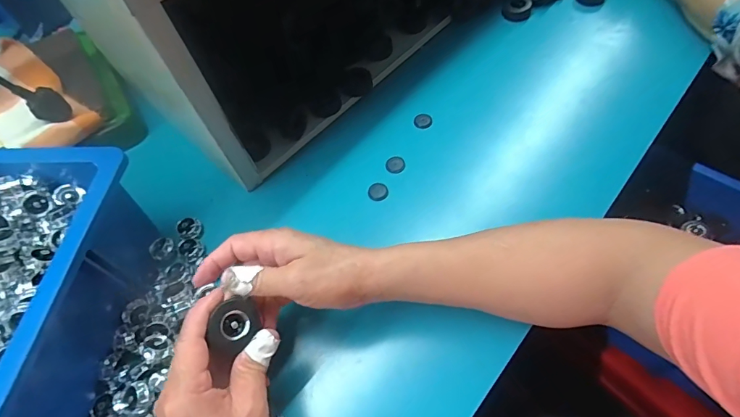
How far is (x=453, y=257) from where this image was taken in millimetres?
325

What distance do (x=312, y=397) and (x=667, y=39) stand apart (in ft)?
2.135

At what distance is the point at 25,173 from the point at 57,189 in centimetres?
3.2

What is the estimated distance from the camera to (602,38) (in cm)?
59.2

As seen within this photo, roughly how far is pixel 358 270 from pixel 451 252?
7.4cm

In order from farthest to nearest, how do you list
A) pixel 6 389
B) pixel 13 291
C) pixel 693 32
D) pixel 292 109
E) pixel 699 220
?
pixel 699 220, pixel 693 32, pixel 292 109, pixel 13 291, pixel 6 389

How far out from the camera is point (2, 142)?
1.484 ft

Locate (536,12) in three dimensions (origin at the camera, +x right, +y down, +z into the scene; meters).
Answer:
(0.247, -0.290, 0.625)

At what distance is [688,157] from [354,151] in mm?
562

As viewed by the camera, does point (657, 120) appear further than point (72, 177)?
Yes

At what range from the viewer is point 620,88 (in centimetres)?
52.4

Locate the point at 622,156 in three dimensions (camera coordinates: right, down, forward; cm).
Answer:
(27.9, -5.8, 46.6)

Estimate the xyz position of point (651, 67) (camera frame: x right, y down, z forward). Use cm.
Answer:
(36.7, -18.3, 54.8)

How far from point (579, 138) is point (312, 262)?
363mm

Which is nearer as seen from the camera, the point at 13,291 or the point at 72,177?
the point at 13,291

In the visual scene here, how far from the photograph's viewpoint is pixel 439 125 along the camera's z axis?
1.653 ft

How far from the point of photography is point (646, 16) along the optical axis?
61.4cm

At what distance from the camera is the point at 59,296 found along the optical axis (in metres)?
0.306

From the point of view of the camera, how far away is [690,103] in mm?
760

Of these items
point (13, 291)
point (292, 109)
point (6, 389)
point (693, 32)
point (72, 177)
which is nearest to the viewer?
point (6, 389)

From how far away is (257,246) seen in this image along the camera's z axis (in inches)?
12.90

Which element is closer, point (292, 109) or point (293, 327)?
point (293, 327)

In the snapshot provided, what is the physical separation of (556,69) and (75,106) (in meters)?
0.599
